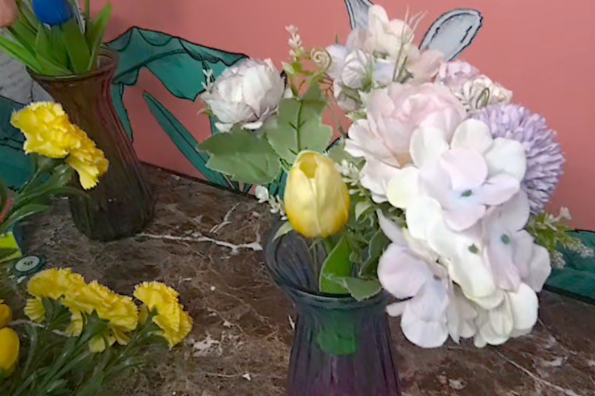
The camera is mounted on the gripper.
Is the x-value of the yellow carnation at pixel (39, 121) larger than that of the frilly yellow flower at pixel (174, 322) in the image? No
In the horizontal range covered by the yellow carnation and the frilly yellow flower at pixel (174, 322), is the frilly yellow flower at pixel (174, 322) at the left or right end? Right
